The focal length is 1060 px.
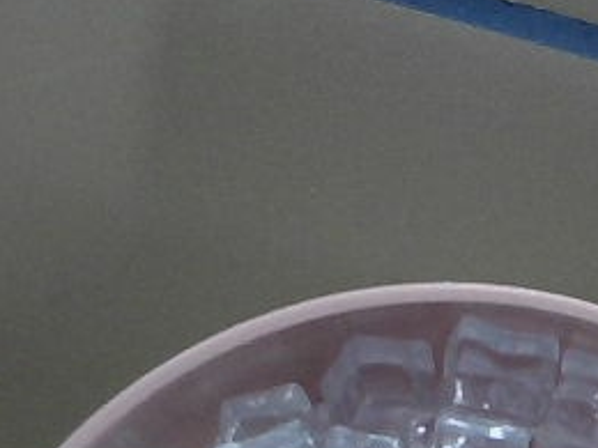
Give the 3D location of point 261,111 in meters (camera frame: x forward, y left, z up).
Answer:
(0.304, 0.011, 0.032)

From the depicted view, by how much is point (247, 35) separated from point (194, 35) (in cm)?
1.5

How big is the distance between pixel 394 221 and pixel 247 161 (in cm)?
4.5

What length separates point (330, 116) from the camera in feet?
0.993

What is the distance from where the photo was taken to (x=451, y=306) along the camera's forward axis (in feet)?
0.692

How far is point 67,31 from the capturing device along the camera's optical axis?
306 mm

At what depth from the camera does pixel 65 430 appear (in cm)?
31.2

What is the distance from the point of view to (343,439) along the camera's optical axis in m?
0.257

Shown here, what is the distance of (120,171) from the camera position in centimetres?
30.8

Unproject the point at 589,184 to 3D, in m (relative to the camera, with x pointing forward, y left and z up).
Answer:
(0.299, -0.083, 0.011)

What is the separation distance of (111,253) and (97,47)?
5.9 cm

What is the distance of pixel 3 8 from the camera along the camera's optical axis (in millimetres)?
307

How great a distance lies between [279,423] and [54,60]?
0.124 metres

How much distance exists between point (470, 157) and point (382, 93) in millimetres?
31

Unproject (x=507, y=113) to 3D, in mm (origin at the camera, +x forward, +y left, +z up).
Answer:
(299, -60, 32)

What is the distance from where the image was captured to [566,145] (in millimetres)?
299

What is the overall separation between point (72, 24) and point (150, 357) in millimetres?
97

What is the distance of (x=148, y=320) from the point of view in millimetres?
309
